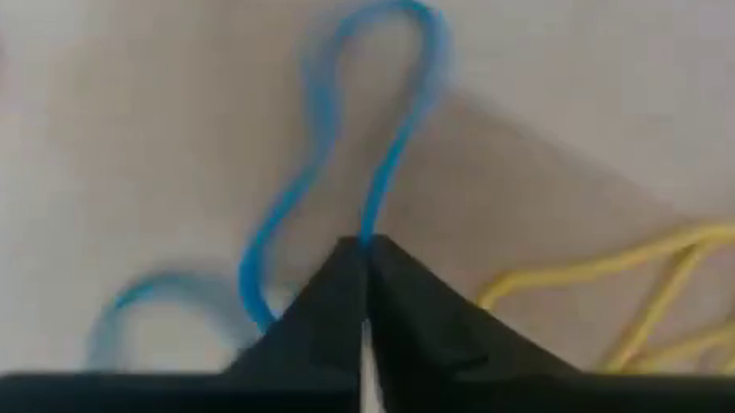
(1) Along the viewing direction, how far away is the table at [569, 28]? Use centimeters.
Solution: About 11.1 cm from the camera.
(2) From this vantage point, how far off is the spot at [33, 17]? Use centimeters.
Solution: Maybe 9.5 cm.
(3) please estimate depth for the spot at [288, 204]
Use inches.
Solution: Maybe 4.5 in.
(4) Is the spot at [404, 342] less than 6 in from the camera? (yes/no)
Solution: yes
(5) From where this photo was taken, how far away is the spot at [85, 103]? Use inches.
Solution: Approximately 4.0 in.
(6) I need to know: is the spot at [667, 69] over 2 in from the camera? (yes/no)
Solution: yes
